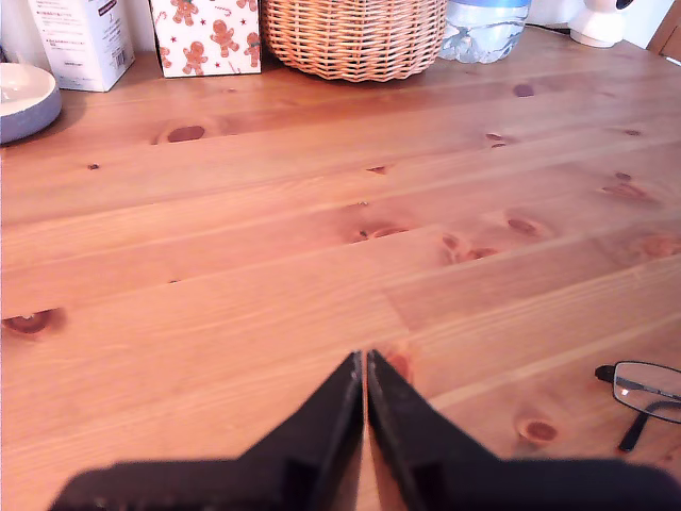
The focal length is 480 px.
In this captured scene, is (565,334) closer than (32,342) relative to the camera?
No

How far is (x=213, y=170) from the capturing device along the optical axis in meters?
0.412

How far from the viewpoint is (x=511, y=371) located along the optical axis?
0.938 feet

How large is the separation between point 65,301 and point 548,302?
0.312m

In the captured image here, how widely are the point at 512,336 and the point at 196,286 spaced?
0.676ft

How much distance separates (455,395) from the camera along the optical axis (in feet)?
0.890

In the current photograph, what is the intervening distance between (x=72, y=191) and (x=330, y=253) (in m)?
0.210

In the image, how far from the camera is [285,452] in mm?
81

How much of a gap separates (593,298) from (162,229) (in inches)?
12.20

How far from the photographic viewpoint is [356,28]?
52.2 cm

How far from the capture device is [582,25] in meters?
0.747

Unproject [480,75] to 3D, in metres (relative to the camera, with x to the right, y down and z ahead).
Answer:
(0.164, -0.231, 0.600)

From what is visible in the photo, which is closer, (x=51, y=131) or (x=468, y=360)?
(x=468, y=360)

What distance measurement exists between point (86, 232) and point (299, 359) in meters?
0.188

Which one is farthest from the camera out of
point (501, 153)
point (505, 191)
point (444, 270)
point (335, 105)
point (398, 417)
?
point (335, 105)

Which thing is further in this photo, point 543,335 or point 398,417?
point 543,335

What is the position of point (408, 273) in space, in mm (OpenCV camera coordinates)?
(43, 8, 339)

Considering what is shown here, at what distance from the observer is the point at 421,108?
524 mm

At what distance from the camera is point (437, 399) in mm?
269

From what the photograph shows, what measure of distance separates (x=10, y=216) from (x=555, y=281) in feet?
1.304

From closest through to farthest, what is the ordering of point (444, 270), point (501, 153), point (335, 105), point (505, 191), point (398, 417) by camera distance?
point (398, 417), point (444, 270), point (505, 191), point (501, 153), point (335, 105)

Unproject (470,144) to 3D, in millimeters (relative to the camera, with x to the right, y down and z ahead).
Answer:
(121, -115, 475)

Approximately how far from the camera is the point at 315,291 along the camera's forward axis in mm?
320
